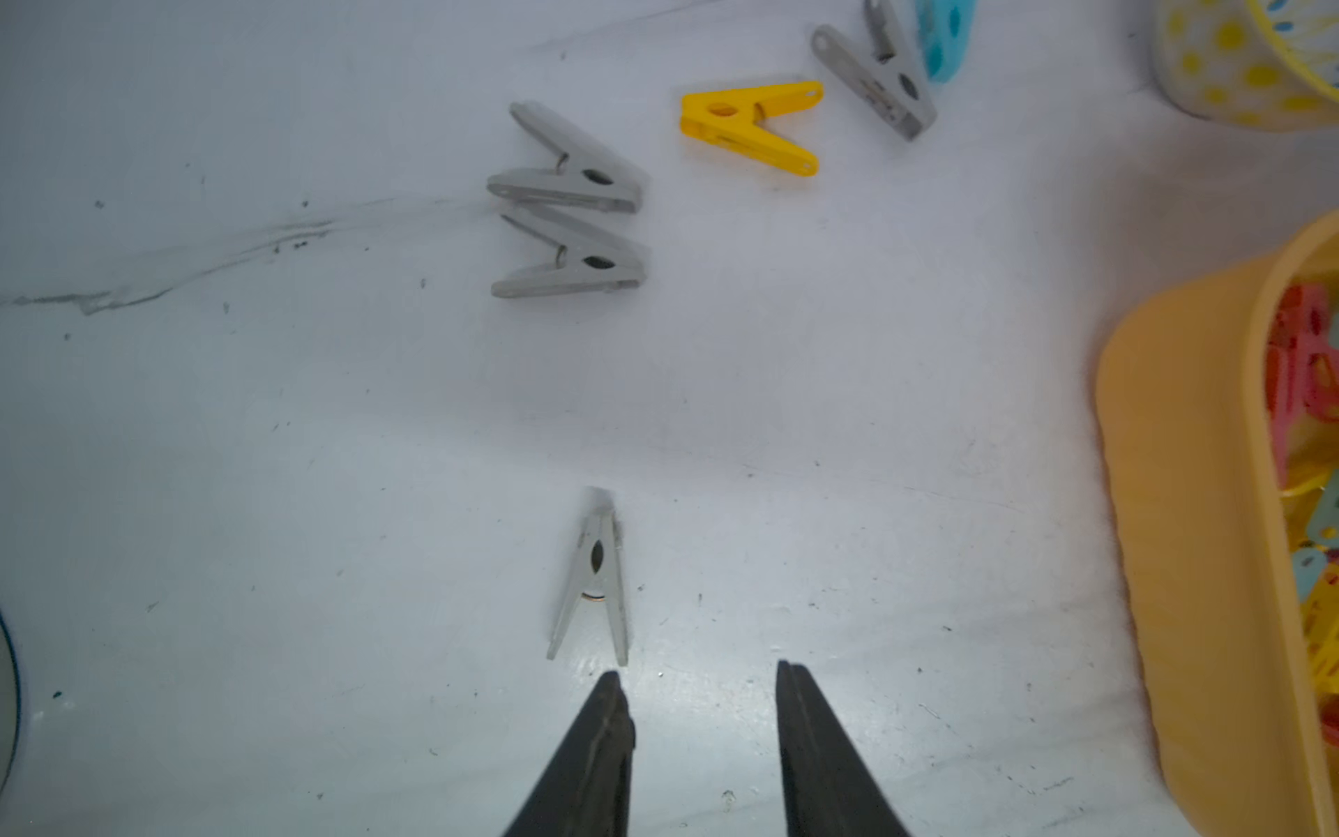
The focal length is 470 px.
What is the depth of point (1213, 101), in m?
0.178
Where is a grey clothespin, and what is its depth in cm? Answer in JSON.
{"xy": [598, 573], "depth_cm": 18.4}
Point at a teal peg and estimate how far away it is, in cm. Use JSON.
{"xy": [942, 36], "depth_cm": 18.4}
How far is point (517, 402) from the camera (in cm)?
18.3
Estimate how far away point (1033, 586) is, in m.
0.199
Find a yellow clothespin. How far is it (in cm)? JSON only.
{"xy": [754, 125], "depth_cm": 17.7}
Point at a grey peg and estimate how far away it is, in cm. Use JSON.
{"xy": [876, 72], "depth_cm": 18.3}
